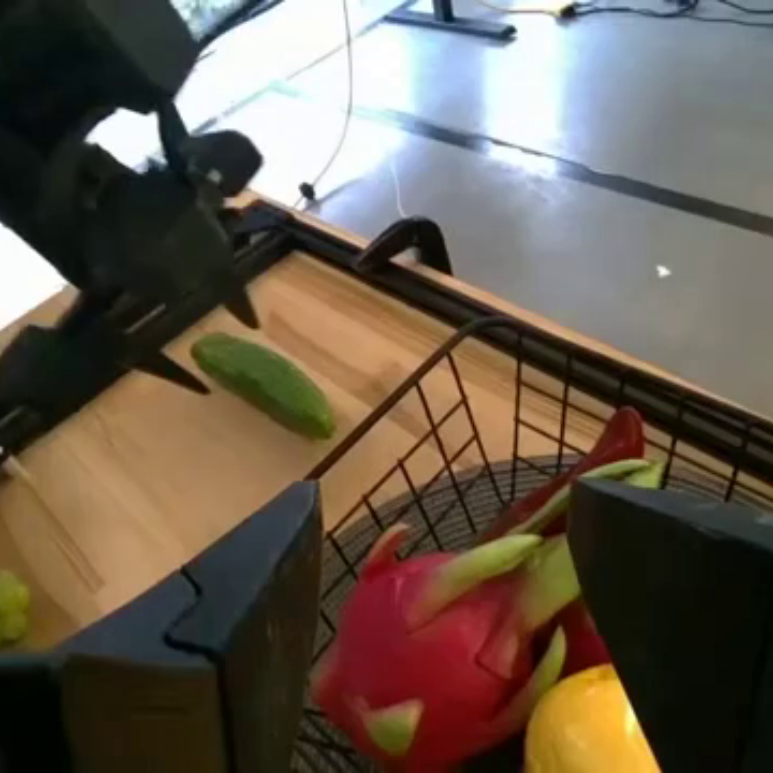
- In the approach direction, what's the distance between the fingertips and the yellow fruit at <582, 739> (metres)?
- About 0.08 metres.
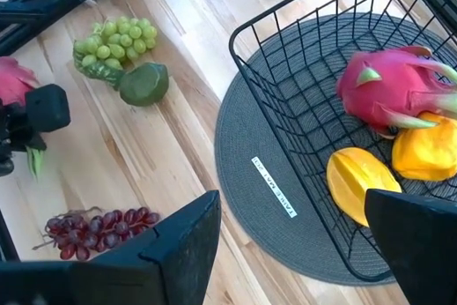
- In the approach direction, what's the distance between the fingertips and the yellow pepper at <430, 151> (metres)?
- About 0.20 metres.
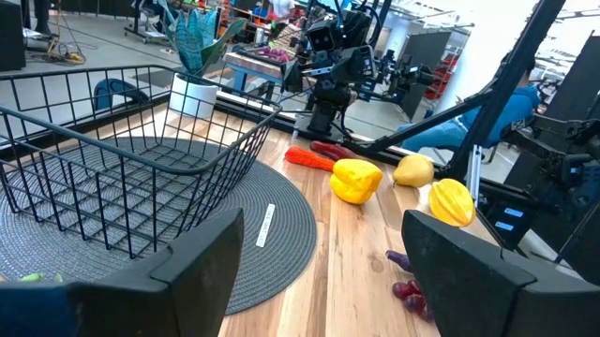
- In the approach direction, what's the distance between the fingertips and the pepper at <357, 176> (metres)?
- About 0.36 metres.
